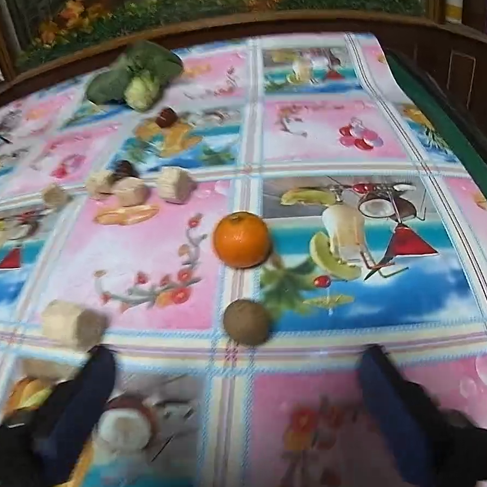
Discarding the one that sits higher in the picture, which of the orange at (x=241, y=238) or the brown ball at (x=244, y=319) is kept?
a) the orange
b) the brown ball
b)

In a y-up frame laid over the photo, is the y component of the offset vector from the orange at (x=241, y=238) toward the brown ball negative or positive?
a) positive
b) negative
b)

